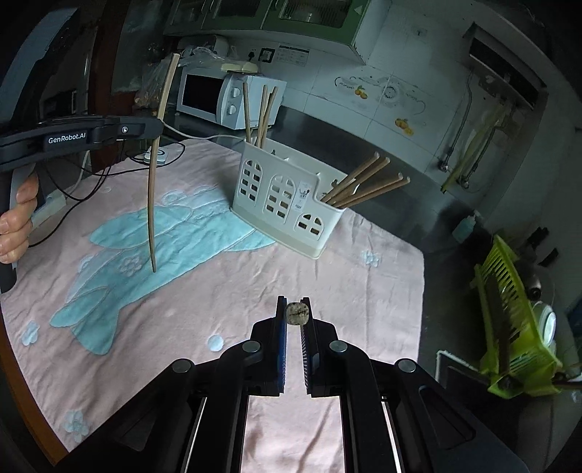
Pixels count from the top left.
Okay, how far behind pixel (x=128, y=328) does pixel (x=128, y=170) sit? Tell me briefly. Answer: 20.9 cm, approximately.
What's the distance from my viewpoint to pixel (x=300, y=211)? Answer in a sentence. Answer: Its depth is about 34.9 cm.
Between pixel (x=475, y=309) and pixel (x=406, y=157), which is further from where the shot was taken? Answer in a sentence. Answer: It would be pixel (x=406, y=157).
